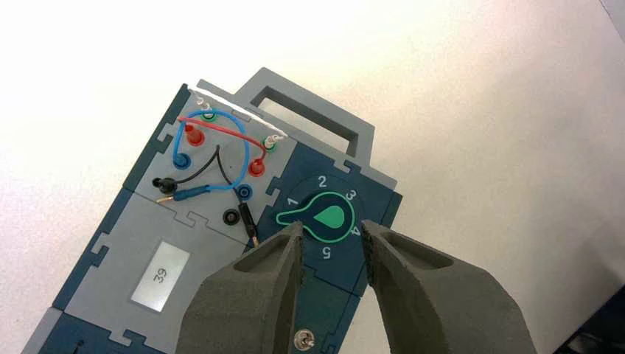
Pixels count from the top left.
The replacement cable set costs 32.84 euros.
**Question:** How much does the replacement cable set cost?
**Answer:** 32.84 euros

**Question:** Can you tell how far point (257,224) is from the camera? Use a full sentence.
**Answer:** Along the camera's viewing axis, point (257,224) is 27.6 cm out.

**Question:** Could you check which is nearer to the camera, point (591,279) or the display located at (160,275)? Use a full sentence.
**Answer:** Depth-wise, of point (591,279) and the display located at (160,275), the nearer is the display located at (160,275).

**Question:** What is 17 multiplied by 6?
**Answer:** 17 multiplied by 6 is 102.

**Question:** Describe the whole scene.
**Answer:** A grey and dark blue box with a carrying handle sits on a pale surface, seen from above. It has a green dial with numbers around it, coloured sockets with red, blue and black wires, and a silver rectangle. Two dark gripper fingers reach in from the bottom of the view.

**Question:** Say which is more distant from the camera: the green knob located at (329,215) or point (133,131). Use a full sentence.
**Answer:** Between the green knob located at (329,215) and point (133,131), the object deeper in the scene is point (133,131).

**Question:** What's the range from the camera to point (171,265)? Use a full sentence.
**Answer:** As far as I can tell, point (171,265) is 26.1 cm from the camera.

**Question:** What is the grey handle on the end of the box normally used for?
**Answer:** It is normally used for lifting and carrying the box.

